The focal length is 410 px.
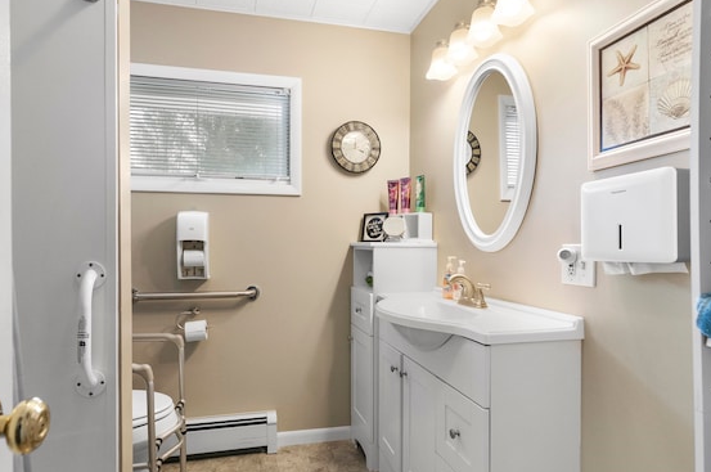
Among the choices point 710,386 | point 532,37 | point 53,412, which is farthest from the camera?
point 532,37

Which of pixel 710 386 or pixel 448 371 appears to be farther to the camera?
pixel 448 371

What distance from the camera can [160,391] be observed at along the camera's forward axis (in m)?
2.30

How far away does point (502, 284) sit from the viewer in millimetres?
1744

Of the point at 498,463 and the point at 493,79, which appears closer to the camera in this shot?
the point at 498,463

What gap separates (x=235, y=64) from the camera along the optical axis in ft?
7.90

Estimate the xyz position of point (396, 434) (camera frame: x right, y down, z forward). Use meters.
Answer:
(0.19, 0.91, 1.88)

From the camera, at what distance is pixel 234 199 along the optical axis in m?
2.40

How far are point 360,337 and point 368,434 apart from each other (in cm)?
51

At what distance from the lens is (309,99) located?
251 centimetres

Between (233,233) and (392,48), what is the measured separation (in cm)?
157

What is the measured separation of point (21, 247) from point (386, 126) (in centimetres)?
213

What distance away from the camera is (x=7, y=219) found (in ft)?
1.43

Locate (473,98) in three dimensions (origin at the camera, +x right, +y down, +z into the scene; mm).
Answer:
(553, -647, 1938)

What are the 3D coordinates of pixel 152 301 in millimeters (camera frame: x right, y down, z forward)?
(-1157, 373, 2262)

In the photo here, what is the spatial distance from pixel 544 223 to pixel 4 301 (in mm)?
1520

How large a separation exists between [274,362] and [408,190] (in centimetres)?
131

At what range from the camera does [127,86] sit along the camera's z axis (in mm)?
1117

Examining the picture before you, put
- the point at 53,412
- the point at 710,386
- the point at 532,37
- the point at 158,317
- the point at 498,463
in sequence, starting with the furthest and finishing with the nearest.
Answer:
the point at 158,317, the point at 532,37, the point at 498,463, the point at 53,412, the point at 710,386

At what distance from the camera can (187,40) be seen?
234cm

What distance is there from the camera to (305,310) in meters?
2.50

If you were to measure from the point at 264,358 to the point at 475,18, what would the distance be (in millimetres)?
2078

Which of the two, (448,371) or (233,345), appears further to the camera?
(233,345)
